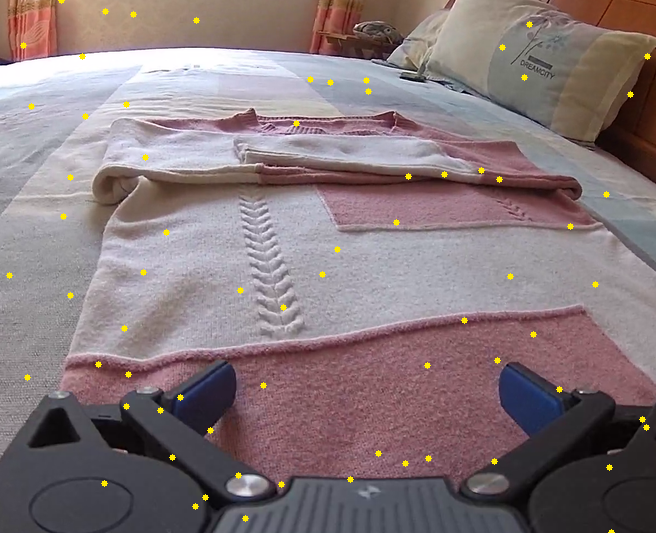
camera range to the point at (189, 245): 232 mm
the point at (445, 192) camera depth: 353 mm
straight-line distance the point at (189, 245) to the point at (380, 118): 379 mm
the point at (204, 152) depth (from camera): 351 mm
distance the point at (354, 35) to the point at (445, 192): 1727 mm
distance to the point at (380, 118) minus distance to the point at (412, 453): 385 mm
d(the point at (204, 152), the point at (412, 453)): 308 mm
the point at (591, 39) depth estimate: 695 mm
